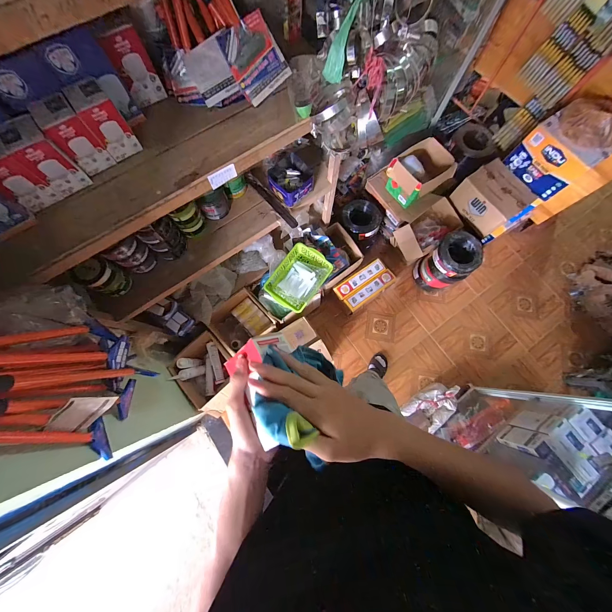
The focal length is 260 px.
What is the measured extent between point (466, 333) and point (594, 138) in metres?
0.945

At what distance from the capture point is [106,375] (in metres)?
0.683

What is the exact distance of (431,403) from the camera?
1258 mm

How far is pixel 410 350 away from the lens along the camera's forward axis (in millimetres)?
1444

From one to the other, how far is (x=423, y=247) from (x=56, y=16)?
141.8 centimetres

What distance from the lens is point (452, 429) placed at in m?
1.233

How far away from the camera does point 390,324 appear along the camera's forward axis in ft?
4.829

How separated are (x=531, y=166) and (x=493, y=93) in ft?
2.993

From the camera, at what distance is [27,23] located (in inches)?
11.31

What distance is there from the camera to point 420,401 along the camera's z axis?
1.262 metres

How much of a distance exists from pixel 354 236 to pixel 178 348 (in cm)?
102.8

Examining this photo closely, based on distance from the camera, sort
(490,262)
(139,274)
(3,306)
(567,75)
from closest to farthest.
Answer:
1. (3,306)
2. (139,274)
3. (567,75)
4. (490,262)

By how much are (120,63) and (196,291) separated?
2.541 feet

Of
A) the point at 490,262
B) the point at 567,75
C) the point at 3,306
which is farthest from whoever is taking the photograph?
the point at 490,262

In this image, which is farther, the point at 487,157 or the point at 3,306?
the point at 487,157

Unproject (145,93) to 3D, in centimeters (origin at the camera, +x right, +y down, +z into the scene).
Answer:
(-39.7, -52.7, 64.0)

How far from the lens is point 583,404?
0.848 meters

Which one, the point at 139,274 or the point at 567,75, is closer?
the point at 139,274

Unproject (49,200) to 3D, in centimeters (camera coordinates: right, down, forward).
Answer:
(-57.2, -23.5, 57.6)

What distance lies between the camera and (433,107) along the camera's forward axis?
134.6 cm

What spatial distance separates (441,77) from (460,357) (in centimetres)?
141.5

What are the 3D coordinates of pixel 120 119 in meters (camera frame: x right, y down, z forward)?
(-0.405, -0.407, 0.563)

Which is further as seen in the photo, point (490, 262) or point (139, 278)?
point (490, 262)
